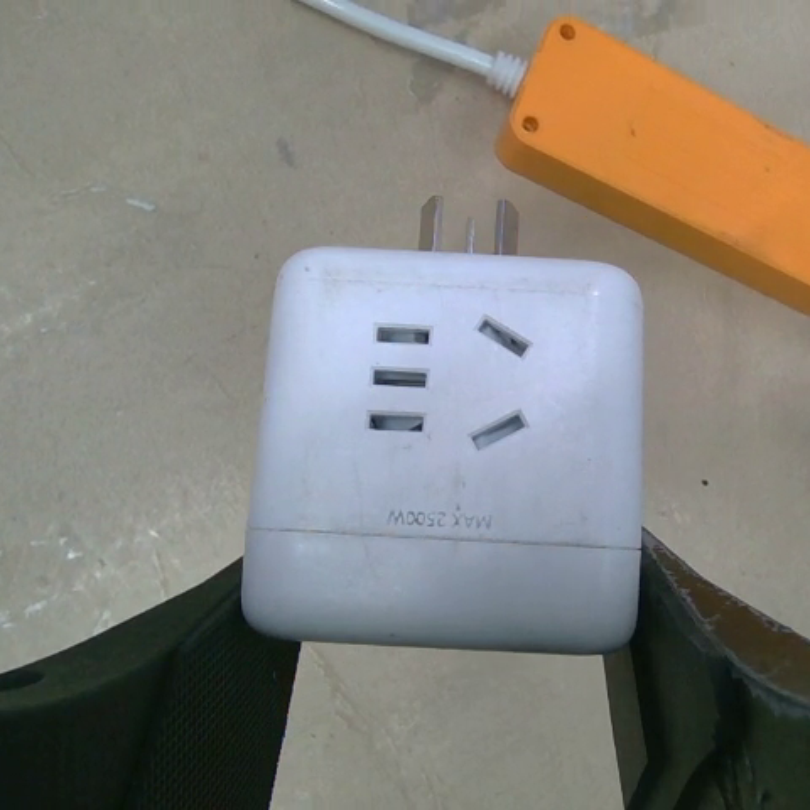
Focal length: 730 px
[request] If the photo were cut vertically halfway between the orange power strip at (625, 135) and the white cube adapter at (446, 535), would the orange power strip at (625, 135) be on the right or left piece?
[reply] Right.
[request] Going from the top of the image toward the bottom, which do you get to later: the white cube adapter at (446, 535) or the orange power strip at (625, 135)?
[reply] The white cube adapter.
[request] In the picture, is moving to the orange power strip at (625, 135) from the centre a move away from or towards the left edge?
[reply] Away from.
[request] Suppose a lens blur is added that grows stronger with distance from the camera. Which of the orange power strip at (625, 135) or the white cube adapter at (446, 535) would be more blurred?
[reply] The orange power strip.
